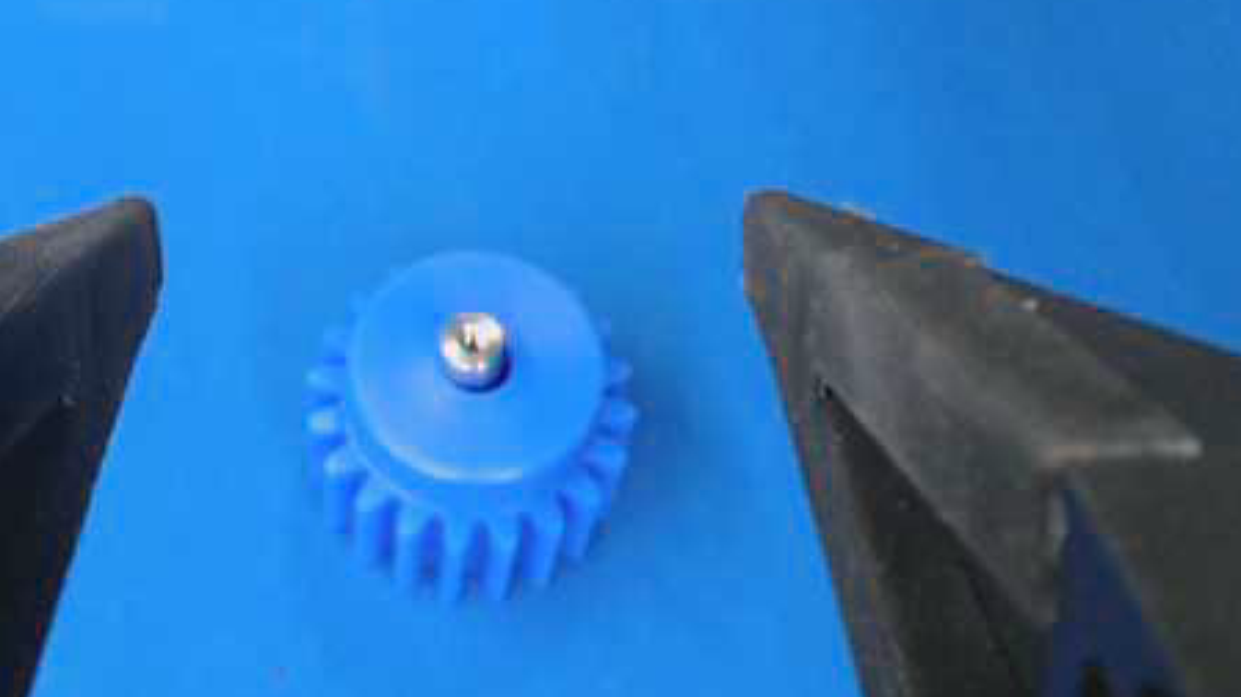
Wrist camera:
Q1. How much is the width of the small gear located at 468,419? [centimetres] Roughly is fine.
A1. 6

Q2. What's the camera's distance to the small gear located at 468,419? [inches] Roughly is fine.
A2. 13

